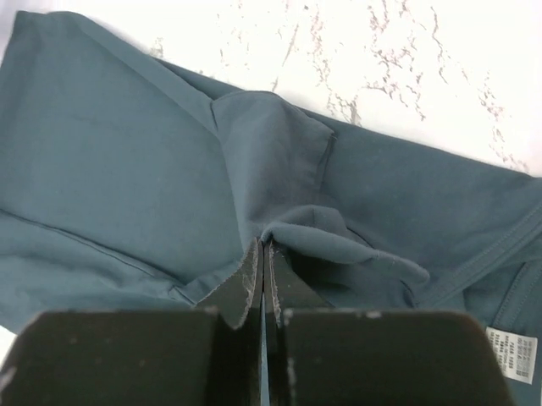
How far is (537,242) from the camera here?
0.21 metres

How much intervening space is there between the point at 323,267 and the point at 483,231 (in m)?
0.11

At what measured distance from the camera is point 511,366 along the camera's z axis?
200mm

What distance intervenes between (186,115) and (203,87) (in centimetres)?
3.1

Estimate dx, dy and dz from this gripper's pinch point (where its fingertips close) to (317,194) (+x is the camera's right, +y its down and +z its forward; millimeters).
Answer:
(40, -28, 113)

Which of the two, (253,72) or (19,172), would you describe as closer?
(253,72)

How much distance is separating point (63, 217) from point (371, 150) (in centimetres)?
31.7

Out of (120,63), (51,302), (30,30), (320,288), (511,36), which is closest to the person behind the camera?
(320,288)

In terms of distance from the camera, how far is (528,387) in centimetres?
19.6

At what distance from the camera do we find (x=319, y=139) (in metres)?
0.26

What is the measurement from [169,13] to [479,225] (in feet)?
1.20

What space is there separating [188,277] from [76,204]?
0.16 m

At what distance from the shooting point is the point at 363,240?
241 millimetres

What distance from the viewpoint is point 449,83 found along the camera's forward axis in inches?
9.77

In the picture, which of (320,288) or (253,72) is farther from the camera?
(253,72)

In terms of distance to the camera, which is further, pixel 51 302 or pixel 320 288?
pixel 51 302

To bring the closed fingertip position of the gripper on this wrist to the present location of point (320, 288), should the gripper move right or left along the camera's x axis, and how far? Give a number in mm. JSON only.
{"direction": "right", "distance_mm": 35}

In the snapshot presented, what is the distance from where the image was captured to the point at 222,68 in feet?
1.05

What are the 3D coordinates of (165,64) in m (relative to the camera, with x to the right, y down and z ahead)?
(-0.109, -0.146, 0.344)

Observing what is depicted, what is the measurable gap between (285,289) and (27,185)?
40.6 centimetres

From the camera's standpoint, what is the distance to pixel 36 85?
41.1 centimetres

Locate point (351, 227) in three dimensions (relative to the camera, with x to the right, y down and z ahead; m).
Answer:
(0.061, 0.018, 0.247)

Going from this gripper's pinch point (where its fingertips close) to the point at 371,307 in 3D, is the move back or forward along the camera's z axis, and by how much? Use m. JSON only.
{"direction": "forward", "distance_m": 0.077}

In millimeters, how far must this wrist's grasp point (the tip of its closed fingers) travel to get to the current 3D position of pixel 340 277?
91

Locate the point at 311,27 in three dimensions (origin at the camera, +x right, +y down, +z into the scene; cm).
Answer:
(3.8, -16.0, 29.8)

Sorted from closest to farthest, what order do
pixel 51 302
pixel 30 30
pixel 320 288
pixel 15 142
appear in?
pixel 320 288
pixel 51 302
pixel 15 142
pixel 30 30

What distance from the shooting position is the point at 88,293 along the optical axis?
318 mm
